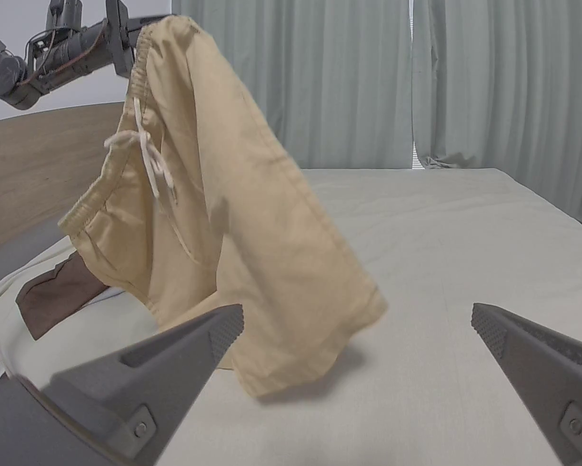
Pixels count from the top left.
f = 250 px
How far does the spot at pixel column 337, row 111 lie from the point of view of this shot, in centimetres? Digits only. 126.7
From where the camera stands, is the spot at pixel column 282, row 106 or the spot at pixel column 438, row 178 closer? spot at pixel column 438, row 178
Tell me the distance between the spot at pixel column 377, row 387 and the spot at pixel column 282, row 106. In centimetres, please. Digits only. 146.0
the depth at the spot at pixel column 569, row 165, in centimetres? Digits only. 85.4
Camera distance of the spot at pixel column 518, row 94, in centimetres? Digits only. 84.6
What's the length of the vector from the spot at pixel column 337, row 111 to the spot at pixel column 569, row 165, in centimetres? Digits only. 154.1
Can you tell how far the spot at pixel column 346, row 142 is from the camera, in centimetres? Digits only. 134.8
